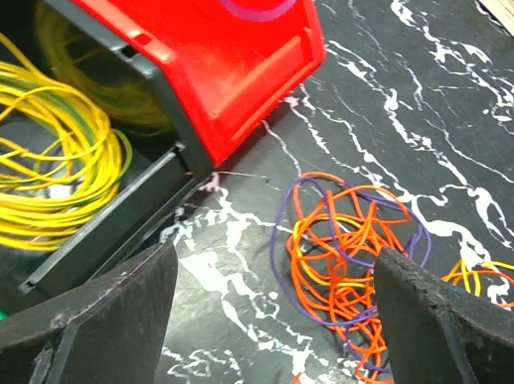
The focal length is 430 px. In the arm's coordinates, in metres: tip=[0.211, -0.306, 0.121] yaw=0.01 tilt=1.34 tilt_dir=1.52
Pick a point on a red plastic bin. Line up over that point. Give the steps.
Red plastic bin: pixel (232, 62)
Spot straight below the gripper: (229, 315)
Offset right in the picture ~ -0.008 m
Offset up in the picture ~ 0.179 m
Picture right, in the arm's axes = (cos(yaw), sin(yaw)) = (cos(0.01), sin(0.01)) = (1.000, 0.010)
Picture up, in the arm's axes = (-sin(yaw), cos(yaw)) = (-0.010, 1.000)
Move = offset right * picture right + offset up * picture up = -0.008 * (1.000, 0.010) + 0.179 * (-0.010, 1.000) = (-0.010, 0.179) m
New position = tip + move = (0.211, -0.306) + (-0.010, 0.179) = (0.201, -0.127) m
Distance to move = sqrt((-0.010)**2 + 0.179**2) = 0.179 m
Lined up before the move (within 0.02 m)? 0.179 >= 0.02, so no
